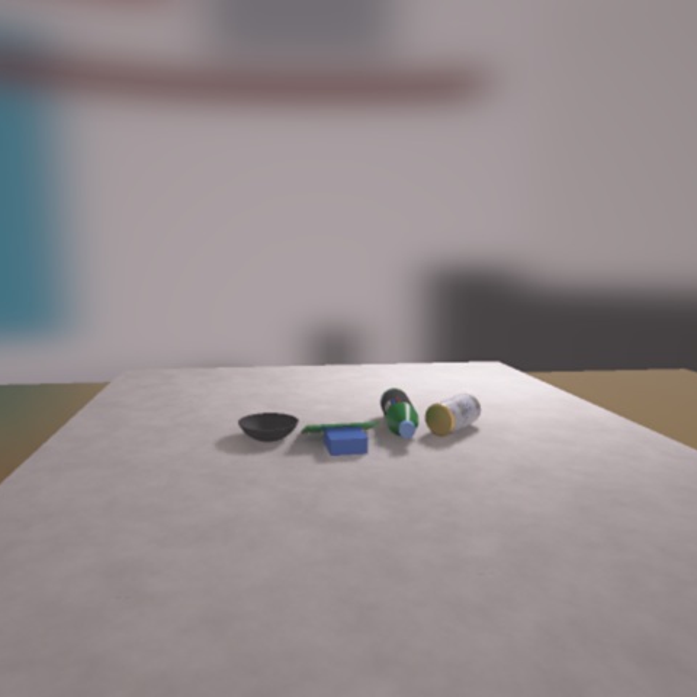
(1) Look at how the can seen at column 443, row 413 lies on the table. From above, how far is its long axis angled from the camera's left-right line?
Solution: 52 deg
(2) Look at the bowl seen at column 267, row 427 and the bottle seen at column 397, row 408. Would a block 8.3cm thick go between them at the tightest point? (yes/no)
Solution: yes
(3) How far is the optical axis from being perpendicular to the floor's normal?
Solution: 10 deg
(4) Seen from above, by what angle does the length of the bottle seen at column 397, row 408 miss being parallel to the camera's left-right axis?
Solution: 88 deg
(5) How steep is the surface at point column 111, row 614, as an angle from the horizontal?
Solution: 0 deg
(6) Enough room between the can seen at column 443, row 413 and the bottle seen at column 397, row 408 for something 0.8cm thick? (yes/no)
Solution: yes
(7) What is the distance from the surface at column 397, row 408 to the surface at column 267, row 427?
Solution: 26.1cm
